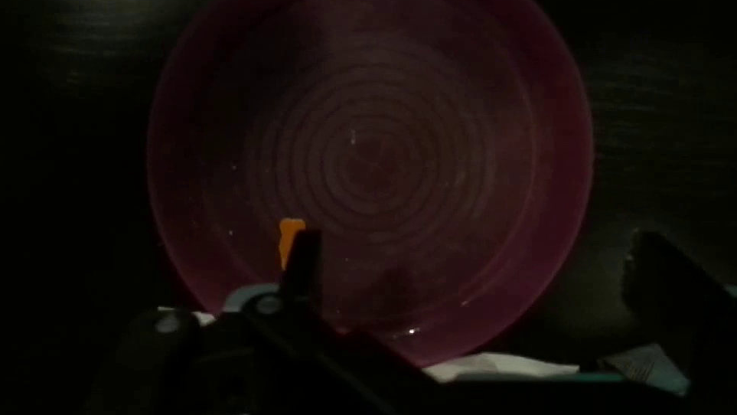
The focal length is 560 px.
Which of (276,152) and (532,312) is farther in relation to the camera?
(532,312)

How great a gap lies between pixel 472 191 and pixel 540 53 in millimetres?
68

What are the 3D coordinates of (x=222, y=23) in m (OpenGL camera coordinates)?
(-0.060, 0.075, -0.227)

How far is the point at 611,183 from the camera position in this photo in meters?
0.269

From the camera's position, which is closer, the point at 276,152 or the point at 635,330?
the point at 276,152

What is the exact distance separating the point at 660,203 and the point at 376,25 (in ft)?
0.530

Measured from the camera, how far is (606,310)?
28.6 cm

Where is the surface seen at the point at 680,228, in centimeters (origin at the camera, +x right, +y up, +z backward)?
(15.3, -1.0, -27.8)

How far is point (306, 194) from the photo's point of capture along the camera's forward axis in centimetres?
25.4

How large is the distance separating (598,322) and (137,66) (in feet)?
0.820

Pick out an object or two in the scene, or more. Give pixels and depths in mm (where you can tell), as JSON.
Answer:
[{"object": "magenta plate", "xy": [367, 53], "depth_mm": 242}, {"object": "orange scrap", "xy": [289, 236]}]

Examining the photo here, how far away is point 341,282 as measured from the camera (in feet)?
0.870

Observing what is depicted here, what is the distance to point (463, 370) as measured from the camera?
11.14 inches

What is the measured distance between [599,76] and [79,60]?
227mm

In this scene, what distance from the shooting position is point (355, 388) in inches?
3.35

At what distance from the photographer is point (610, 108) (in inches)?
10.22

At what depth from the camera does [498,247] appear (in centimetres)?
26.6
